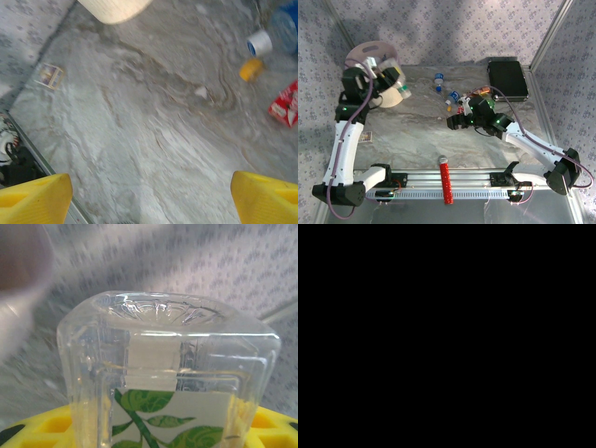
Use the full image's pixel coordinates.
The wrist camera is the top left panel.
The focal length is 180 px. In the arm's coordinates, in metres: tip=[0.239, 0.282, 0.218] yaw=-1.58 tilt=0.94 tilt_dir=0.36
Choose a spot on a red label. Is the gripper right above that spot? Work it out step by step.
Red label: at (285, 105)
Spot straight below the gripper: (213, 186)
Offset right in the picture ≈ 0.098 m
Offset up in the picture ≈ 0.080 m
Picture right, in the arm's axes = (cos(yaw), sin(yaw)) = (cos(-1.58), sin(-1.58)) = (-0.009, -1.000)
Picture up, in the arm's axes = (-sin(yaw), cos(yaw)) = (1.000, -0.009)
Move = offset right · picture right + offset up · picture up = 0.098 · (-0.009, -1.000) + 0.080 · (1.000, -0.009) = (0.079, -0.099) m
Target = tip + move = (0.239, 0.282) + (0.079, -0.099) = (0.318, 0.183) m
Distance to move = √(0.079² + (-0.099)²) = 0.127 m
Lined up (within 0.02 m)? 0.127 ≥ 0.02, so no
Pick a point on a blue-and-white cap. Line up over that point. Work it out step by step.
Blue-and-white cap: at (259, 43)
Spot straight below the gripper: (213, 186)
Offset right in the picture ≈ 0.094 m
Offset up in the picture ≈ 0.176 m
Picture right, in the arm's axes = (cos(yaw), sin(yaw)) = (cos(-1.58), sin(-1.58)) = (-0.009, -1.000)
Picture up, in the arm's axes = (-sin(yaw), cos(yaw)) = (1.000, -0.009)
Move = offset right · picture right + offset up · picture up = 0.094 · (-0.009, -1.000) + 0.176 · (1.000, -0.009) = (0.175, -0.096) m
Target = tip + move = (0.239, 0.282) + (0.175, -0.096) = (0.414, 0.186) m
Distance to move = √(0.175² + (-0.096)²) = 0.200 m
Lined up already (within 0.02 m)? 0.200 ≥ 0.02, so no
